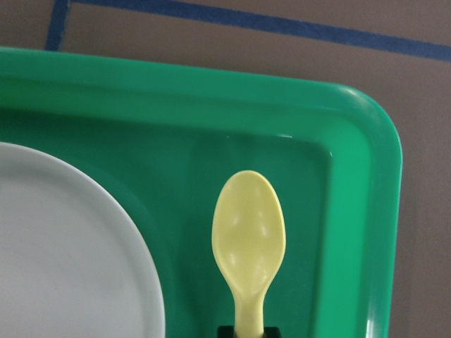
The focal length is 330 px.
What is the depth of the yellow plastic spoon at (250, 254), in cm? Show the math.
Real size ≈ 3.5 cm
Edges: (213, 254), (285, 254)
Apparent size = 285 - 213 = 72 px
Distance from the camera = focal length · real size / apparent size = 330 · 3.5 / 72 = 16.0 cm
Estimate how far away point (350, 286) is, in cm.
17.0
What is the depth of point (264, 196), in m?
0.166
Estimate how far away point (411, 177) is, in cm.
19.7
